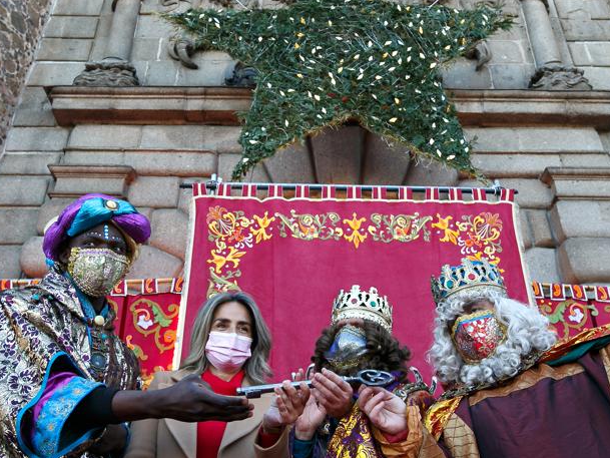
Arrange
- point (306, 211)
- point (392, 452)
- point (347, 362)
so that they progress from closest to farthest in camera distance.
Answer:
point (392, 452)
point (347, 362)
point (306, 211)

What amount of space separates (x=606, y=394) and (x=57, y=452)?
1.67 metres

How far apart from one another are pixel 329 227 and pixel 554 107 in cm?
272

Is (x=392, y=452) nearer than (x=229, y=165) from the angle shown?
Yes

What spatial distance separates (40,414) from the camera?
1.96 m

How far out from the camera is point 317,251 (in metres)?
4.52

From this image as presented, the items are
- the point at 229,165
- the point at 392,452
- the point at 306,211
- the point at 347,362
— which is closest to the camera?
the point at 392,452

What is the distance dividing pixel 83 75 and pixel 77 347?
4471 mm

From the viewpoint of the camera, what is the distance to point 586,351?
7.28 ft

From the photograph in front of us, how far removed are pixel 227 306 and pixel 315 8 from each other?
3480 mm

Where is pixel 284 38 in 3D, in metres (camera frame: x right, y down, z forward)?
(-0.15, -1.46, 5.26)

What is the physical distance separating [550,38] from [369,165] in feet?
8.07

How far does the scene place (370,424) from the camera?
200 cm

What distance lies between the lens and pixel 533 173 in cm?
581

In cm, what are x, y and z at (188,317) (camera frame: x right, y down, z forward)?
(-69, 53, 401)

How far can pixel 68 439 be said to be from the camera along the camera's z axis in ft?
6.47

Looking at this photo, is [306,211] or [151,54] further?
[151,54]

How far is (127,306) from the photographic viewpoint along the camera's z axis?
424 centimetres

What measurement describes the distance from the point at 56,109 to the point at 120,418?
459 cm

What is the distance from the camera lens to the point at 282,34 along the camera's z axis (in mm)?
5279

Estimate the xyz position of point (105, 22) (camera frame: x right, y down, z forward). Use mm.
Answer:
(-1999, -2067, 6869)

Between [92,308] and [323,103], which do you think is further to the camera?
[323,103]

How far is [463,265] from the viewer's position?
2584 millimetres
